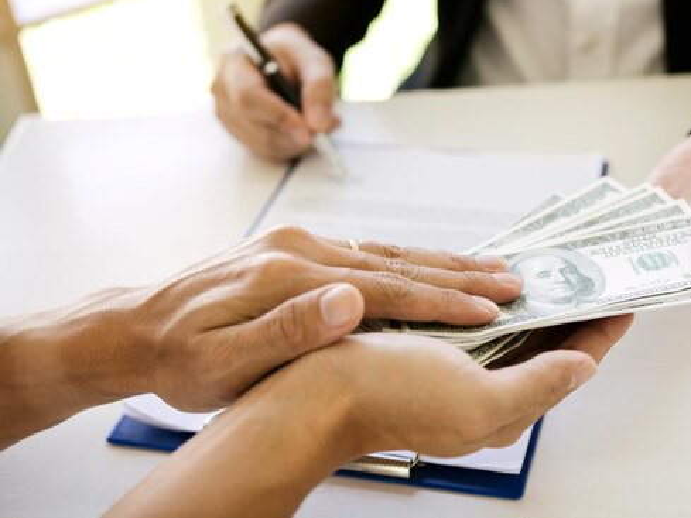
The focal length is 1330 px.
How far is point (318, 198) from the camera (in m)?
0.831
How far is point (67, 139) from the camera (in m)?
0.938
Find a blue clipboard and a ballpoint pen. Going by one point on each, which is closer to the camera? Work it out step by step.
Blue clipboard: pixel (417, 474), depth ≈ 64.0 cm
Ballpoint pen: pixel (281, 85), depth ≈ 87.8 cm
Depths: 64.0 < 87.8
Answer: blue clipboard
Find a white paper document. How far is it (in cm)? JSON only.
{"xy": [409, 219], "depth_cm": 79.4}
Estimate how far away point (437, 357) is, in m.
0.611
